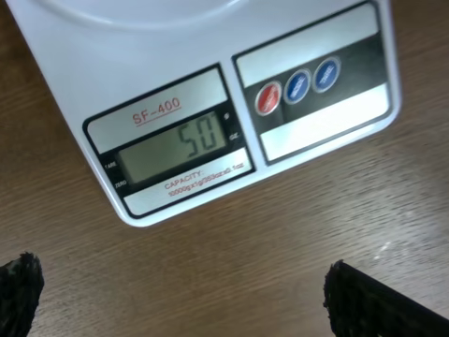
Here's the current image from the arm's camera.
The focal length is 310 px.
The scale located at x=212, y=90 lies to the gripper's right.
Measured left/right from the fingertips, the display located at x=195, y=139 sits 4 mm to the right.
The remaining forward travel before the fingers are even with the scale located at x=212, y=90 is 69 mm.
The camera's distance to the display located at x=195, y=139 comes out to 145 mm.
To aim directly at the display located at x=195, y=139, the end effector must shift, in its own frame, up.
